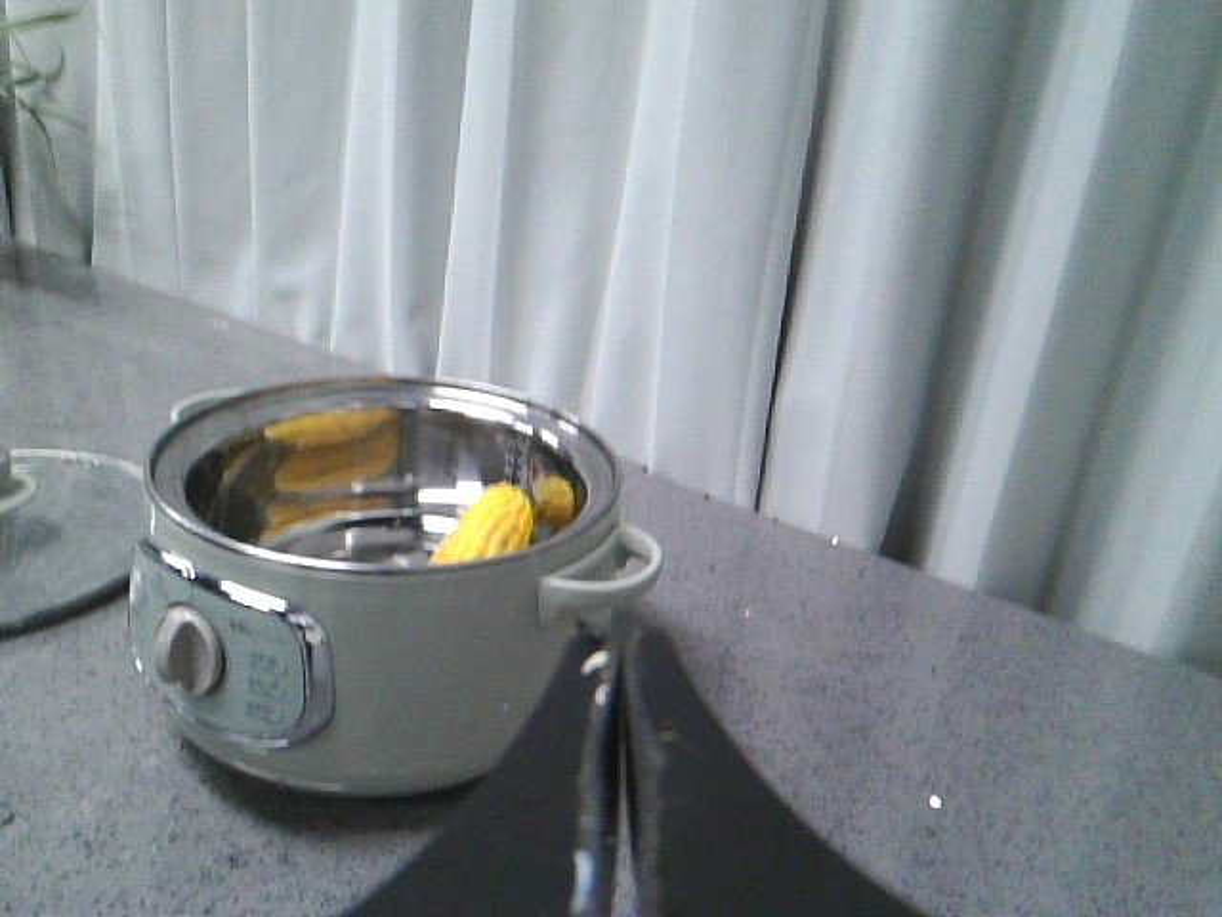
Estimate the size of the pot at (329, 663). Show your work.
Real size ≈ 22.1 cm
Edge pixels: (135, 569), (623, 603)
Apparent size = √((623 - 135)² + (603 - 569)²) = 489 px
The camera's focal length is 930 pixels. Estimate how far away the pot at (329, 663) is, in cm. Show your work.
Depth = focal length · real size / apparent size = 930 · 22.1 / 489 = 42.0 cm
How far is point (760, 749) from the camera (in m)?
0.516
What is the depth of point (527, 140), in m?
0.846
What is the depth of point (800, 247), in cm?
74.7
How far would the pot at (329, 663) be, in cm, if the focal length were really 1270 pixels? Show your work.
Depth = focal length · real size / apparent size = 1270 · 22.1 / 489 = 57.4 cm
